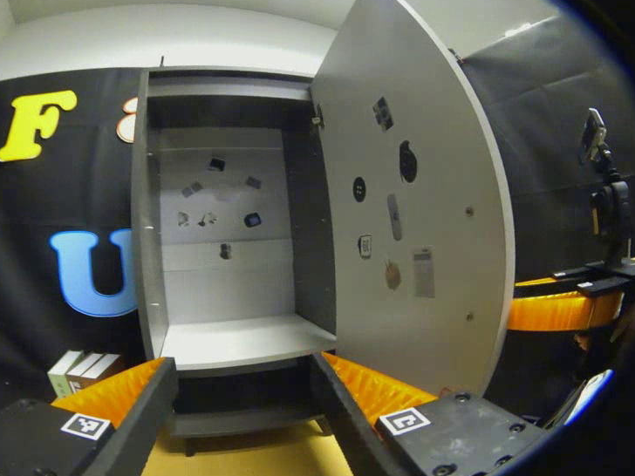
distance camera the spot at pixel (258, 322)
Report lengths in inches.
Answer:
I'd estimate 27.2 in.
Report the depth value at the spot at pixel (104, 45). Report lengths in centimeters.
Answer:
66.8 cm.
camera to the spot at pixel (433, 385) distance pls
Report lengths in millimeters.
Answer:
Looks like 291 mm.
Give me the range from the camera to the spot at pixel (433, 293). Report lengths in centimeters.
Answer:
It's about 31.6 cm away.
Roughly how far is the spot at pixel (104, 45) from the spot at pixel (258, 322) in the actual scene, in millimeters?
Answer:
It comes to 1430 mm.
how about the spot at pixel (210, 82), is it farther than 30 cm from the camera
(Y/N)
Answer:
Y
